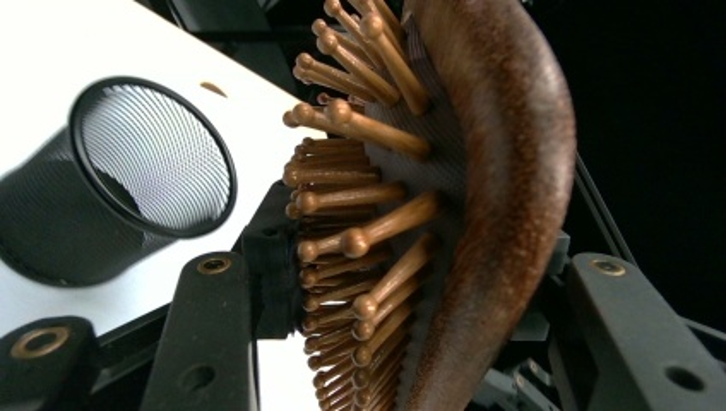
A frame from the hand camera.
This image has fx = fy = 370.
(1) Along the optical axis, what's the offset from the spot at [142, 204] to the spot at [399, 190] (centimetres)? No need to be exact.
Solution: -17
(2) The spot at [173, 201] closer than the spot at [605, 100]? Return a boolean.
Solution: true
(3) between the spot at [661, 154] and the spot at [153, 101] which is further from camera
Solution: spot at [661, 154]
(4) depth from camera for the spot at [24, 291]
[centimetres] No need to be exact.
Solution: 20
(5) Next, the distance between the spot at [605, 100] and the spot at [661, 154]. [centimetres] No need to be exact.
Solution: 23
